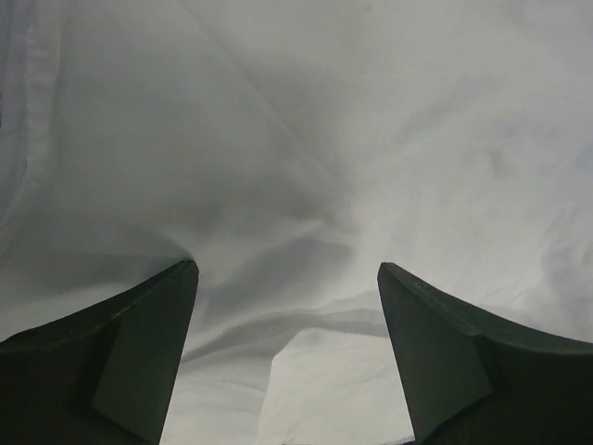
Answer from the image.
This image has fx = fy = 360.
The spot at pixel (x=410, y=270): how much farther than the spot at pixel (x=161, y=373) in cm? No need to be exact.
9
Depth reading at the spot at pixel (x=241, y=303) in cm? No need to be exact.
17
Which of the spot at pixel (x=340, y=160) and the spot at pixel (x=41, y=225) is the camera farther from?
spot at pixel (x=340, y=160)
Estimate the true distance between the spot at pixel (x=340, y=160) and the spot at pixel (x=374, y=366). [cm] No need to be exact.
18
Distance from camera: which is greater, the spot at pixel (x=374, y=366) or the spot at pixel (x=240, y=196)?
spot at pixel (x=374, y=366)
